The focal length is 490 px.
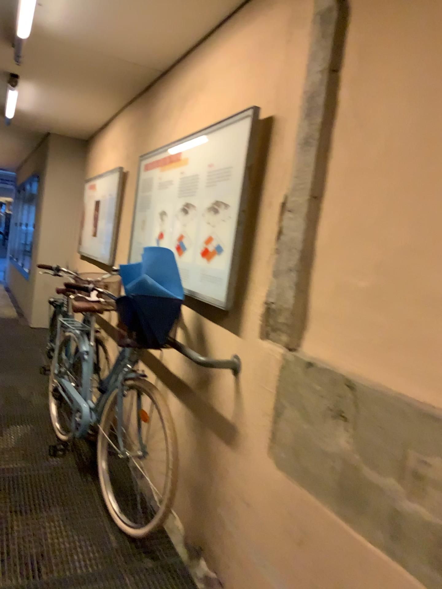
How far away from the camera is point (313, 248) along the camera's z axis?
179 centimetres

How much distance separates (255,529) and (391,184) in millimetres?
1324

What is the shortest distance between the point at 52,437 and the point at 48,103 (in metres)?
3.10

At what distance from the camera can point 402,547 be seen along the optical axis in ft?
4.05

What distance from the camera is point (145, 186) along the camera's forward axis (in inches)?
139

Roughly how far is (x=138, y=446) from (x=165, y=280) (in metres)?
0.78

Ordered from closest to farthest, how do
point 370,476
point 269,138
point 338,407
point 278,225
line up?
point 370,476 < point 338,407 < point 278,225 < point 269,138

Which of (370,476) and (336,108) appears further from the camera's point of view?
(336,108)

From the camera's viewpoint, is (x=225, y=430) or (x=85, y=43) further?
(x=85, y=43)

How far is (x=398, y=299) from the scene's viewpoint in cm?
141

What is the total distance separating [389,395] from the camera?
53.3 inches

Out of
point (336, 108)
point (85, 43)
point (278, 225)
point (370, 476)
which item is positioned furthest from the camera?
point (85, 43)

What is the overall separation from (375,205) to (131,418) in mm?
1483

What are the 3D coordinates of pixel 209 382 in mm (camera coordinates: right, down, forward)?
(-52, 453, 2342)

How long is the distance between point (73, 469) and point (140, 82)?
2.84 metres

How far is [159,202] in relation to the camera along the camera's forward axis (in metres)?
3.18

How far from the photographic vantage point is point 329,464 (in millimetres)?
1522

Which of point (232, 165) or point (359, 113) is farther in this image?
point (232, 165)

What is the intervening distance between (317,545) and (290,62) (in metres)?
1.80

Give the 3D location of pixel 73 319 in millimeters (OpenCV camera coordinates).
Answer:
(-956, 207, 3168)

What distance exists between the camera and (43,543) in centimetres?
209

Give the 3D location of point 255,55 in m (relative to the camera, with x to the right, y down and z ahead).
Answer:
(0.17, -1.11, 2.31)

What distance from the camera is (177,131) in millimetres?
3072
